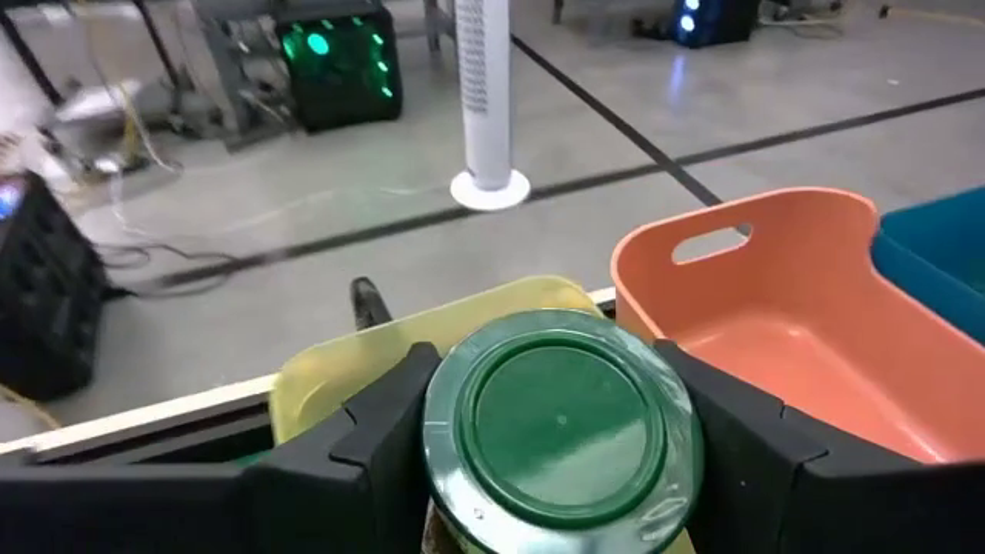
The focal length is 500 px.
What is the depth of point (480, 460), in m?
0.07
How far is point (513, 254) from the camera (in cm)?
163.4
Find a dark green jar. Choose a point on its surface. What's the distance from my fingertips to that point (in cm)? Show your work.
Where the fingertips would meet: pixel (543, 368), depth ~ 11.0 cm
Dark green jar: pixel (562, 430), depth ~ 7.6 cm
Forward = object depth - fingertip depth = 7.6 - 11.0 = -3.4 cm
Right of the fingertips ~ 0.0 cm
Down from the fingertips ~ 0.4 cm
Straight-line distance = sqrt(forward**2 + right**2 + down**2) = sqrt((-3.4)**2 + 0.0**2 + 0.4**2) = 3.4 cm
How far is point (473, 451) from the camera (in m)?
0.07
